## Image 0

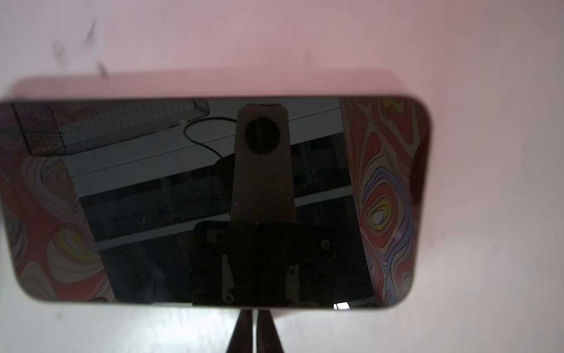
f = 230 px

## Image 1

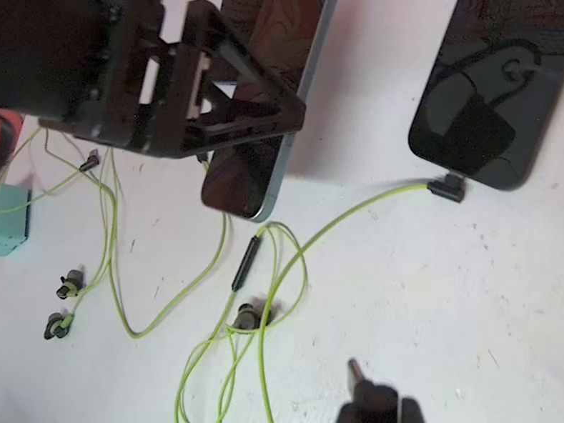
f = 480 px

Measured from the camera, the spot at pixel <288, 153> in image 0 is 8.1 centimeters away.
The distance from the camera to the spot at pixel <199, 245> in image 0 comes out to 8.3 centimeters.
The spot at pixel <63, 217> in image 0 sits 7.7 centimeters from the camera.
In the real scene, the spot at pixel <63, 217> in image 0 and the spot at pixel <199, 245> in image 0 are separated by 5.2 centimeters, point to point.
